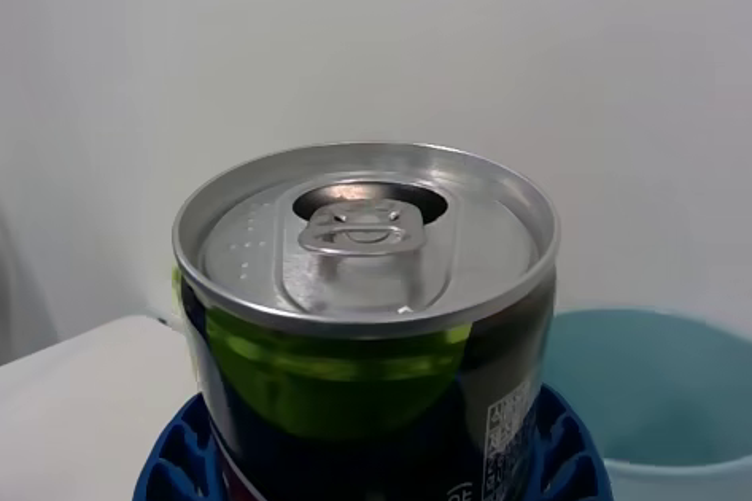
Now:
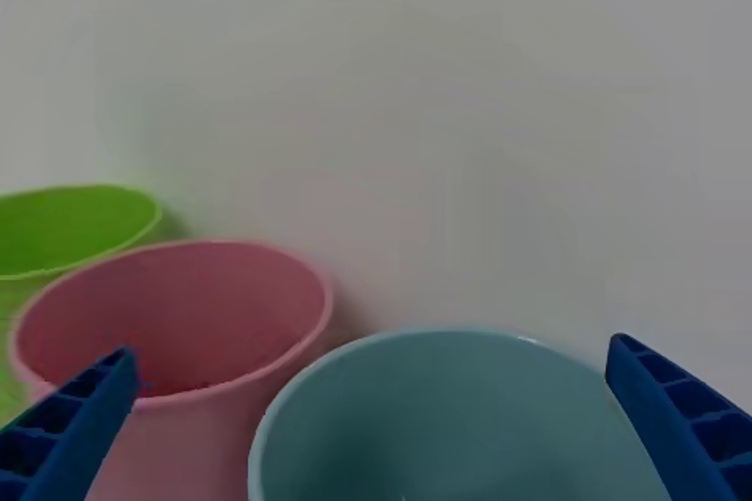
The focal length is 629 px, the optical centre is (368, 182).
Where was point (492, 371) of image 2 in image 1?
[636, 337]
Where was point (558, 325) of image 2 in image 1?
[684, 300]
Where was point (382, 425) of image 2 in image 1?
[556, 383]
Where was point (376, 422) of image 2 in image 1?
[551, 380]
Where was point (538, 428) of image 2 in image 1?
[677, 377]
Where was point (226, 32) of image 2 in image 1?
[399, 105]
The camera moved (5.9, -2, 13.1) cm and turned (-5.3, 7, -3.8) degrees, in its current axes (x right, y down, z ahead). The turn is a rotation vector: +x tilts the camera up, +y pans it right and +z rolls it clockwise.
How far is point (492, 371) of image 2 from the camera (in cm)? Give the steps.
In image 1: (636, 337)
Lens distortion: small
Corrected for the turn = (636, 337) rotated by (5.3, -7, 3.8) degrees = (537, 285)
Shift in y = 285 - 371 = -86 px
Pixels from centre = 285 - 182 = 103 px
Depth = (focal length * move down - pixels from centre * move ahead) / shift = (629 * (-2) - 103 * 13.1) / (-86) = (-1258 - 1349.3) / (-86) = -2607.3 / (-86) = 30.3 cm
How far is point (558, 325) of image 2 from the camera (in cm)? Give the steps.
In image 1: (684, 300)
Lens distortion: small
Corrected for the turn = (684, 300) rotated by (5.3, -7, 3.8) degrees = (583, 253)
Shift in y = 253 - 325 = -72 px
Pixels from centre = 253 - 182 = 71 px
Depth = (focal length * move down - pixels from centre * move ahead) / shift = (629 * (-2) - 71 * 13.1) / (-72) = (-1258 - 930.1) / (-72) = -2188.1 / (-72) = 30.4 cm
